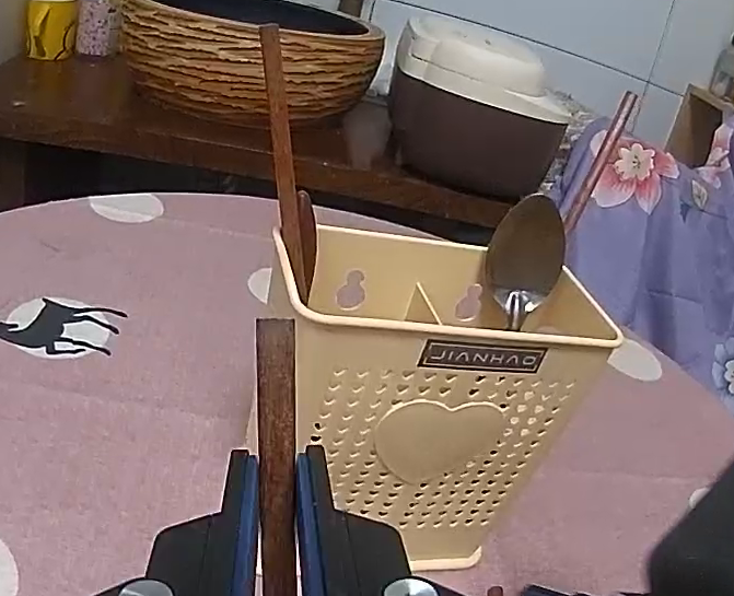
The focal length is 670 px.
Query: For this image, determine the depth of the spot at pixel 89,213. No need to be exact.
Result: The distance from the camera to the spot at pixel 89,213 is 55 centimetres.
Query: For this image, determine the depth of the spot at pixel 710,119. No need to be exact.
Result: The distance from the camera to the spot at pixel 710,119 is 122 centimetres.
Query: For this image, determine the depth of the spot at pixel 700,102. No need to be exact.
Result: The distance from the camera to the spot at pixel 700,102 is 124 centimetres.
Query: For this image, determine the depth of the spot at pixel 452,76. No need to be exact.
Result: The distance from the camera to the spot at pixel 452,76 is 76 centimetres.
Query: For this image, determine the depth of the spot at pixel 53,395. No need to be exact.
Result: The distance from the camera to the spot at pixel 53,395 is 36 centimetres.
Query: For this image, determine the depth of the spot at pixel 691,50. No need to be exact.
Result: The distance from the camera to the spot at pixel 691,50 is 124 centimetres.
